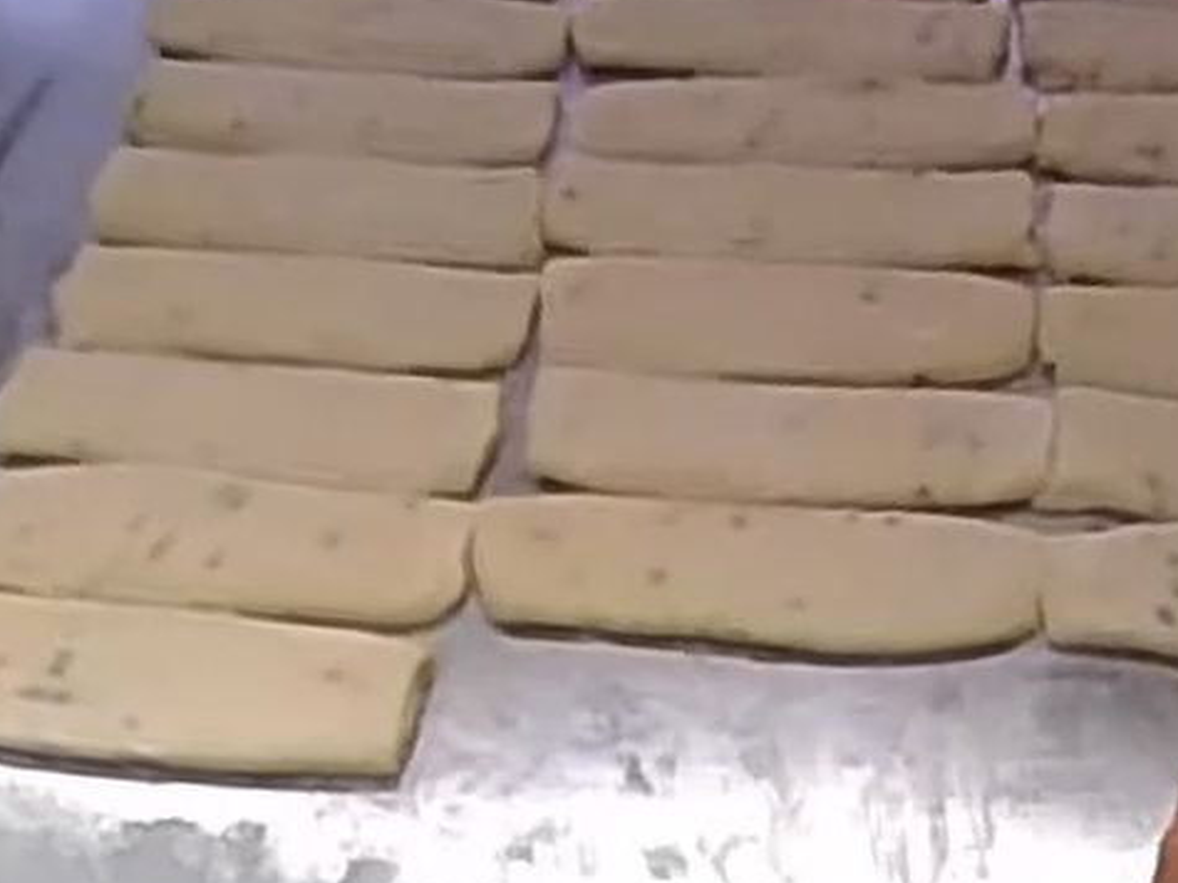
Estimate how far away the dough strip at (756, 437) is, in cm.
71.6
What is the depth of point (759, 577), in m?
0.668
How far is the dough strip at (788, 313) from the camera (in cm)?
76.0
